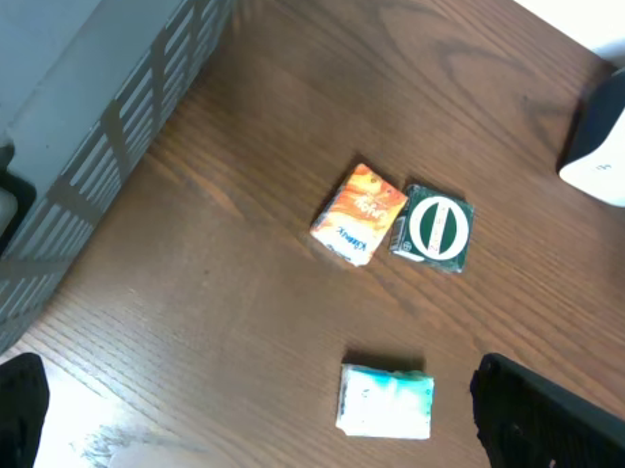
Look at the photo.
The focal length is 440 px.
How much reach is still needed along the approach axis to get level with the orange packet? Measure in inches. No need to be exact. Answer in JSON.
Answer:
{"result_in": 10}
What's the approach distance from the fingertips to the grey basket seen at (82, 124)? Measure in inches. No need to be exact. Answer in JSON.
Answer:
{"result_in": 4}
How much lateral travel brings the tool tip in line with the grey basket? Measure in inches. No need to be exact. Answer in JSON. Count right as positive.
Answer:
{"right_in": -3}
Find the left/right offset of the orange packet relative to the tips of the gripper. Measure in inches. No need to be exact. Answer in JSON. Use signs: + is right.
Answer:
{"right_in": 3}
